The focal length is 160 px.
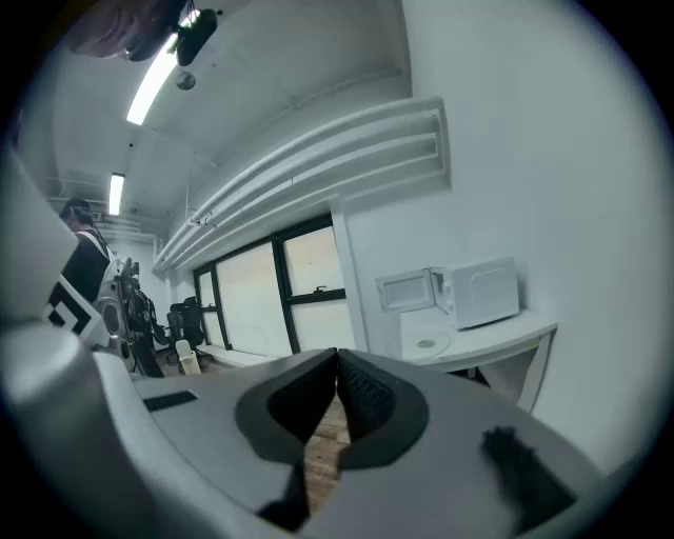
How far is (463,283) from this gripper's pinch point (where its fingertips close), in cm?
61.2

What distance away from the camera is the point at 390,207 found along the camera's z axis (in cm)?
123.7

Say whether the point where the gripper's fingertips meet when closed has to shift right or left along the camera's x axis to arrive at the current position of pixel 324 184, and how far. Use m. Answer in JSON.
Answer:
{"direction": "left", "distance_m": 0.136}

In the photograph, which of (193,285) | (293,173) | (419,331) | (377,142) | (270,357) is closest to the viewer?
(419,331)

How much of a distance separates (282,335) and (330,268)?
1127 millimetres

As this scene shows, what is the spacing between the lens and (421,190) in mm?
1143

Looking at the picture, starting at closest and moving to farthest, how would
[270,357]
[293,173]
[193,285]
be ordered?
1. [293,173]
2. [270,357]
3. [193,285]

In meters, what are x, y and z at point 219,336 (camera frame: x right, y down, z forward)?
(-2.394, 1.318, 2.596)

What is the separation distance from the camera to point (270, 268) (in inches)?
79.50

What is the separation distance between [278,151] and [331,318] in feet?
5.347

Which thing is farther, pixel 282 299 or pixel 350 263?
pixel 282 299

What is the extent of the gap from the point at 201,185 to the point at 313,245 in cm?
170.2

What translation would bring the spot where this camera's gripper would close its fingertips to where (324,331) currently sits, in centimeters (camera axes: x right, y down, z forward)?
(-16.1, 63.9, 163.1)

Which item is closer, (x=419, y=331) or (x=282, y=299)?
(x=419, y=331)

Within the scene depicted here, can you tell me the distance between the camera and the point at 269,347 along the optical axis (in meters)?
2.082

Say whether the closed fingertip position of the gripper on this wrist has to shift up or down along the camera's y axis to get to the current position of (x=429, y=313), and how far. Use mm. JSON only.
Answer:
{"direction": "down", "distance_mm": 198}

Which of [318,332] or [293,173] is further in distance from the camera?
[318,332]

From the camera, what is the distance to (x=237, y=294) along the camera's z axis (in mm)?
2308

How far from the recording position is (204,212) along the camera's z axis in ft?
4.485

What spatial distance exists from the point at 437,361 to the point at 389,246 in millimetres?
958

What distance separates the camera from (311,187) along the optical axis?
1.468 m

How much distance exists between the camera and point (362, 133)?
95.3cm

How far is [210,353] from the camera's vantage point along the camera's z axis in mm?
2300

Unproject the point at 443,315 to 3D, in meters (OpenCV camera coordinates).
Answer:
(0.552, 0.238, 0.739)

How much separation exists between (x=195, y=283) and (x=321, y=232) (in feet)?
10.983

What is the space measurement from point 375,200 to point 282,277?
1.361 meters

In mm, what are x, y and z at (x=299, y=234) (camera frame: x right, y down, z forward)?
(-471, -426, 1816)
